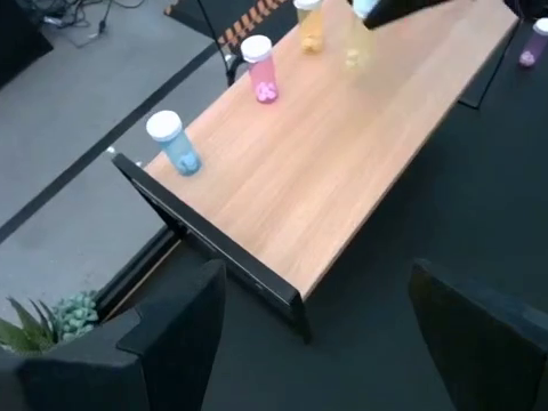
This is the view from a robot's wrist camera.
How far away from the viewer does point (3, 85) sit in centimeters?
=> ~203 cm
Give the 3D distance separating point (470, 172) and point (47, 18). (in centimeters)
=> ~254 cm
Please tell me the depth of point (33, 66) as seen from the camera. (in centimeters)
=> ~209 cm
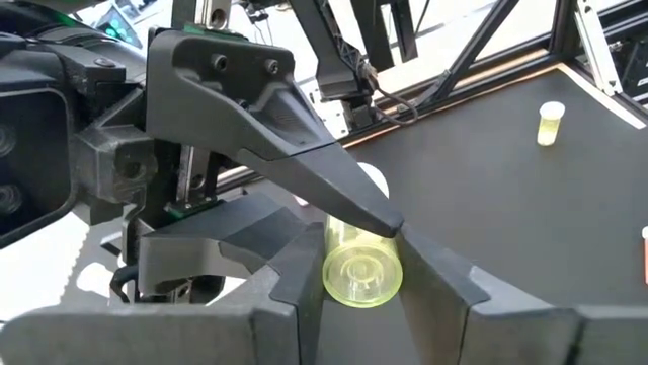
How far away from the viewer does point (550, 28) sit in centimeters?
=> ~58 cm
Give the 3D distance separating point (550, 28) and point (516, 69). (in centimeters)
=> ~11 cm
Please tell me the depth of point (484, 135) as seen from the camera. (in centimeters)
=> ~52 cm
